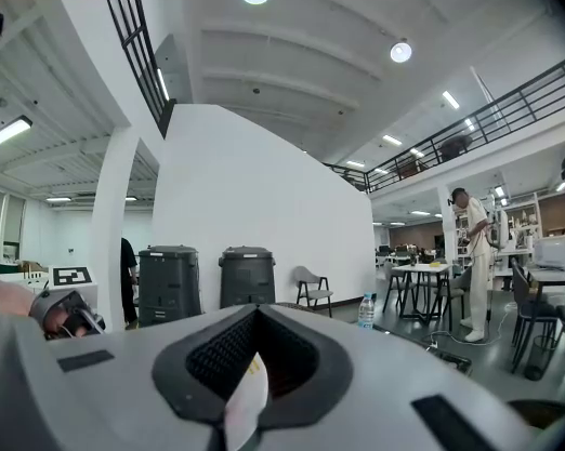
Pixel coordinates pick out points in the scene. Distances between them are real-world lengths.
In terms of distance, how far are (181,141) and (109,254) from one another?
1.885 meters

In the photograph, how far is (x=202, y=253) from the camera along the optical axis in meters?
1.910

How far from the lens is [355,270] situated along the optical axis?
2783 mm

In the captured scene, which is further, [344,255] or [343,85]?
[343,85]

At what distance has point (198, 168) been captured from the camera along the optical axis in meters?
2.045

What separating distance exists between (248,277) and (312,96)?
5.834 meters

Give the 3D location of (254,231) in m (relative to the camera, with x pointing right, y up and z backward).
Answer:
(-0.374, -0.091, -2.199)

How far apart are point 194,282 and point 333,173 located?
9.185 ft

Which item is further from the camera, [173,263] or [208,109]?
[208,109]

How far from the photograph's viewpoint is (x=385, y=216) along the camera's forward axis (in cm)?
624.0

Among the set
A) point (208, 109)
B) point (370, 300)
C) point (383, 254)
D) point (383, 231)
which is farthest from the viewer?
point (383, 231)

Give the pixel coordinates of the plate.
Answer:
(244, 400)

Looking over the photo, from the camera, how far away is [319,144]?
23.326 ft

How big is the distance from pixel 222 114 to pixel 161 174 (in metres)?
1.432

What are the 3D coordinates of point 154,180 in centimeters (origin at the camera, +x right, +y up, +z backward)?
(-266.9, 96.7, -274.2)

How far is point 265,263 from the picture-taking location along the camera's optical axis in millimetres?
1555

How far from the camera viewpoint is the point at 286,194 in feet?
8.082

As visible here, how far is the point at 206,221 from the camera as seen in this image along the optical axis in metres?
1.985
